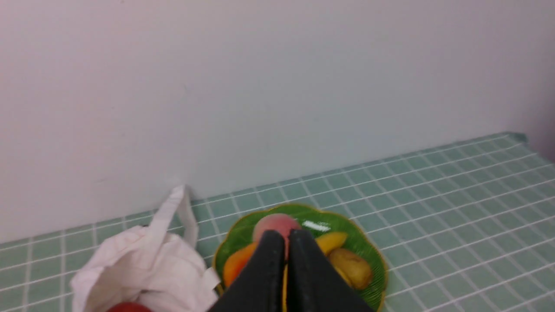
Say the depth of the white cloth bag located at x=143, y=259. Round it. Say it as you would aloud. It may not be in the frame, in which case answer 'not visible'. Answer: Fifty-two centimetres.
How far off is the green gold-rimmed plate located at x=377, y=264 from whoever took this picture? Round it. Say it as you would aloud. It may not be in the frame, in which case answer 'not visible'. Answer: Fifty-eight centimetres.
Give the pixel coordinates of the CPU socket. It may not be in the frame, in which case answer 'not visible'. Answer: not visible
